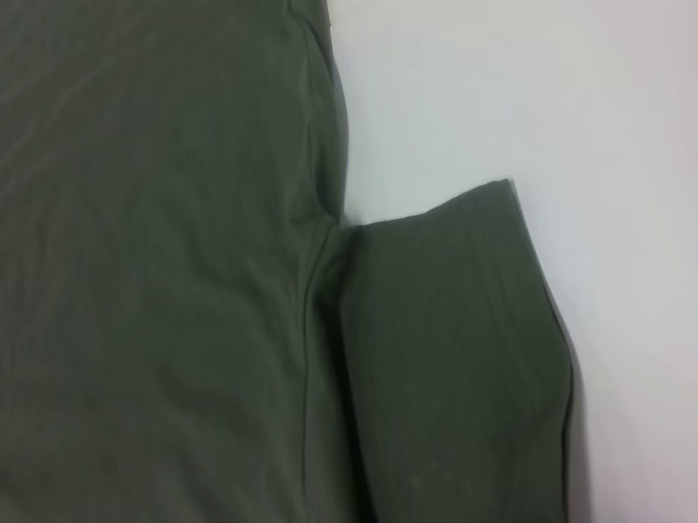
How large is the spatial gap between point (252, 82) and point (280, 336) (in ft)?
0.466

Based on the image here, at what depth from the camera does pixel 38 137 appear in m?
0.443

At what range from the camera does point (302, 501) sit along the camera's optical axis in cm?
23.8

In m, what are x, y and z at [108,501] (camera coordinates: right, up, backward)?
(-0.111, -0.107, -0.300)

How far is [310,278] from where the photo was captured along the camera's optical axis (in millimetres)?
255

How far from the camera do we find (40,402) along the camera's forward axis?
1.150 ft

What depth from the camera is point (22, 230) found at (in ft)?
1.369

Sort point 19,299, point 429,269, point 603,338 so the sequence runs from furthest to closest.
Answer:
1. point 19,299
2. point 429,269
3. point 603,338

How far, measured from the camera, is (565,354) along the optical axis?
0.694ft

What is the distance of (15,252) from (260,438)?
24.1 centimetres

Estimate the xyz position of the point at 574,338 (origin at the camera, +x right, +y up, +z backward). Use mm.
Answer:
(70, -24, -214)

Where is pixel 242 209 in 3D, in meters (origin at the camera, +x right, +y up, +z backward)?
(-0.054, 0.026, -0.314)

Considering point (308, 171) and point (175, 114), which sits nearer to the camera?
point (308, 171)

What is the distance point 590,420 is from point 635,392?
0.051ft

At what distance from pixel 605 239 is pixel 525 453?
0.074m

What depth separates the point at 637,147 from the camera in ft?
0.730

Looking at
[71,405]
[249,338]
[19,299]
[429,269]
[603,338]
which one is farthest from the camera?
[19,299]

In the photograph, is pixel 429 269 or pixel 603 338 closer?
pixel 603 338

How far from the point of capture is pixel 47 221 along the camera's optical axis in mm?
406

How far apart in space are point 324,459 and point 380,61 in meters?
0.174

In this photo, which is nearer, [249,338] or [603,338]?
[603,338]

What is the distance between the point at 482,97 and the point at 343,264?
0.086m

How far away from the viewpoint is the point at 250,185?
1.038 feet
